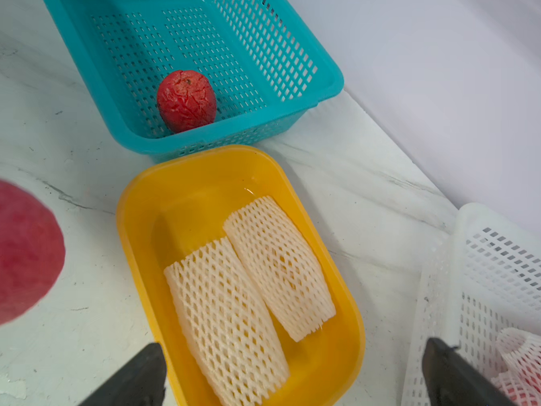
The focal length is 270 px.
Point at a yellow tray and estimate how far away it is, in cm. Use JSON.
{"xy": [179, 200], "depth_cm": 30.9}
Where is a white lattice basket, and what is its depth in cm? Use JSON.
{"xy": [498, 282], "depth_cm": 35.4}
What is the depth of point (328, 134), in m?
0.437
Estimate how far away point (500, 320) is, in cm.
38.1
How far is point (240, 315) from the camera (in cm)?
23.5
